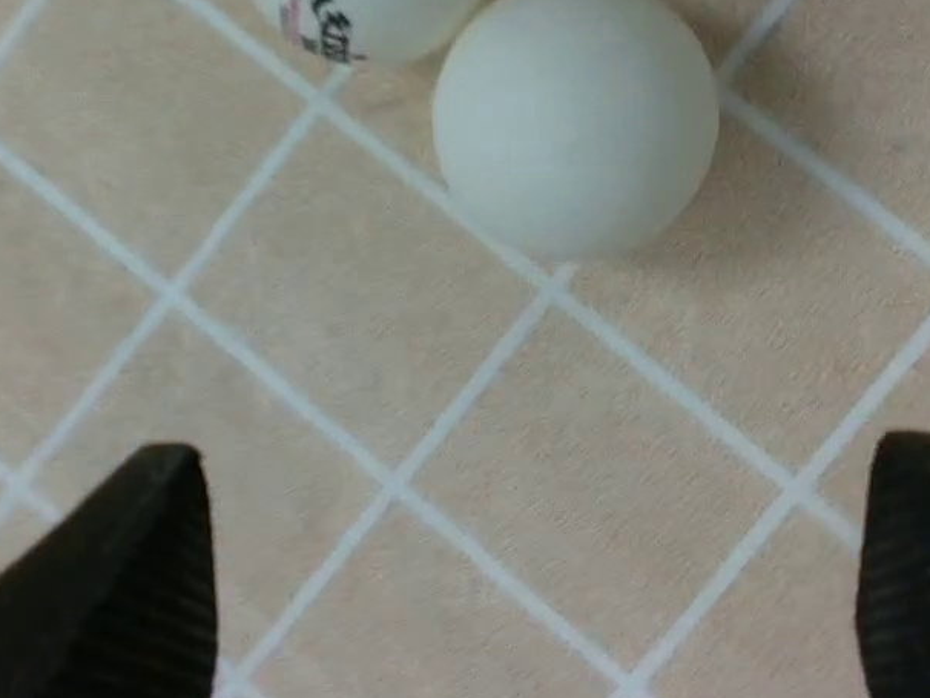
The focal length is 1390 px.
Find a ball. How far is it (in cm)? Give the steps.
Position in the image: (574, 89)
Edge pixels: (433, 117), (717, 117)
Span in pixels = 717 - 433 = 284 px
Real span ~ 3.8 cm
Distance from the camera = focal length * real span / span in pixels = 1390 * 3.8 / 284 = 18.6 cm
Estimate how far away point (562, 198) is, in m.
0.18
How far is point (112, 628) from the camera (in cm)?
9.3
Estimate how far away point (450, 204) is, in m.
0.22
